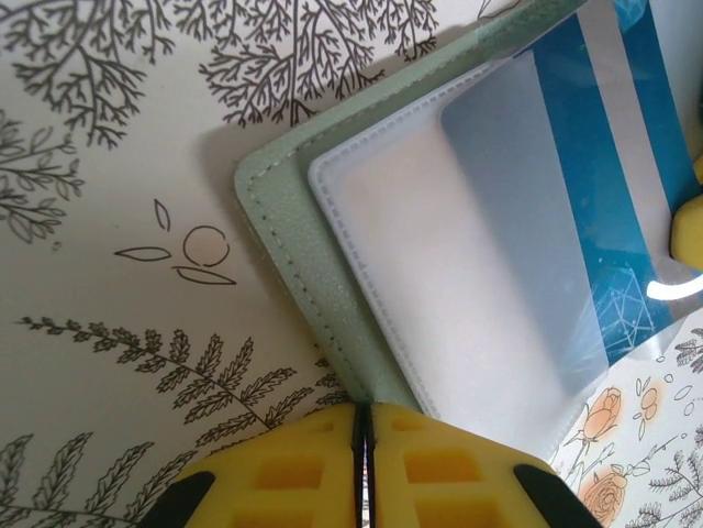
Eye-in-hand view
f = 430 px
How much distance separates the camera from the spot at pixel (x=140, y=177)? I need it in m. 0.066
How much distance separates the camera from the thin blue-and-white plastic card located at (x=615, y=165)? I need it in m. 0.108
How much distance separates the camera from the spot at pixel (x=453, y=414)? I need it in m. 0.103
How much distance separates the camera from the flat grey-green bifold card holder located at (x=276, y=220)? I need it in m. 0.076
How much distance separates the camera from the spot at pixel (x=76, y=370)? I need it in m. 0.068
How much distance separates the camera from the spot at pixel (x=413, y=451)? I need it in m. 0.069
